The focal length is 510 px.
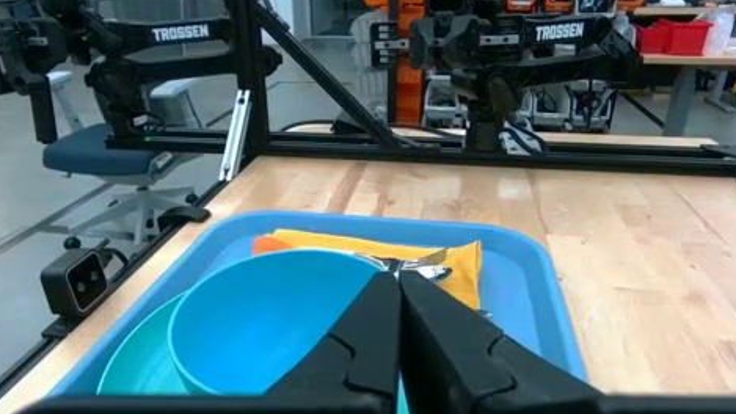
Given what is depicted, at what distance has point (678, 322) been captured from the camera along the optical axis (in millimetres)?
433

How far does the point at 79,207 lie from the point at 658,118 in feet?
11.888

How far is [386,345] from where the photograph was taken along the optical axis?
7.0cm

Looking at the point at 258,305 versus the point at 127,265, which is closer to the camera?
the point at 258,305

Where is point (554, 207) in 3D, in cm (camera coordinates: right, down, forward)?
(23.1, 0.1, 63.7)

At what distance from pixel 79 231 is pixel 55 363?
2.203 metres

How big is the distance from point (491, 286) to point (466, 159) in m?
0.327

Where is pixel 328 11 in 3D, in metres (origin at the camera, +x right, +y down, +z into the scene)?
(-0.414, -2.040, 5.243)

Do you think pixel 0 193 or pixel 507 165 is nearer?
pixel 507 165

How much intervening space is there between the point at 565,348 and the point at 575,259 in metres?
0.182

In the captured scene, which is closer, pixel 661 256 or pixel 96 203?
pixel 661 256

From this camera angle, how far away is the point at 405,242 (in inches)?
21.83

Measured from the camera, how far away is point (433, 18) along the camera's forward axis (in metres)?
0.611

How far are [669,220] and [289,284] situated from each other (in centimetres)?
47.0

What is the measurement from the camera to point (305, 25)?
530.1 cm

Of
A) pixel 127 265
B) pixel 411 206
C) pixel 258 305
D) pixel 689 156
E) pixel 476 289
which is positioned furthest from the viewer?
pixel 689 156

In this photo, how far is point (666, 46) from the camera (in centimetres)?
210.9

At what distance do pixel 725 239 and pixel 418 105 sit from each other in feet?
7.246

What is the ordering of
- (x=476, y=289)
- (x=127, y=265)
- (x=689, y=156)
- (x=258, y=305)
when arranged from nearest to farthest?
(x=258, y=305) < (x=476, y=289) < (x=127, y=265) < (x=689, y=156)

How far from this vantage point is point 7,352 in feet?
5.183

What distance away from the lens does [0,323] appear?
1710 millimetres

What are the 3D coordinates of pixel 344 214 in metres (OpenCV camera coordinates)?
(-0.027, 0.008, 0.573)

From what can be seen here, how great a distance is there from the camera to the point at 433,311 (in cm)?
8.4
